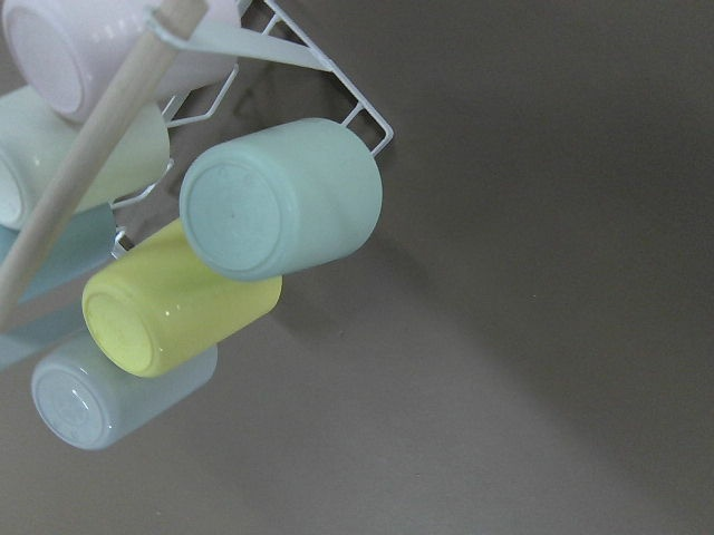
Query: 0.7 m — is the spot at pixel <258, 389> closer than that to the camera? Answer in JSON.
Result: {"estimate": true}
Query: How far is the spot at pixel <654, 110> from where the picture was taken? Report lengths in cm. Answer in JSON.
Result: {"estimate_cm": 30.2}
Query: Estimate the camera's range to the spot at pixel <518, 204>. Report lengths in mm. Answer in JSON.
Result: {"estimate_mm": 336}
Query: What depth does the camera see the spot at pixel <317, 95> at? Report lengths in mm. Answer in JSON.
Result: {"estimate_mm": 350}
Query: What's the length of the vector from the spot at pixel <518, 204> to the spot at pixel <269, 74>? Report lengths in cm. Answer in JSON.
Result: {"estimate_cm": 18.9}
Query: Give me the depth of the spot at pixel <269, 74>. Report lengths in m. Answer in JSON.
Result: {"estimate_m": 0.354}
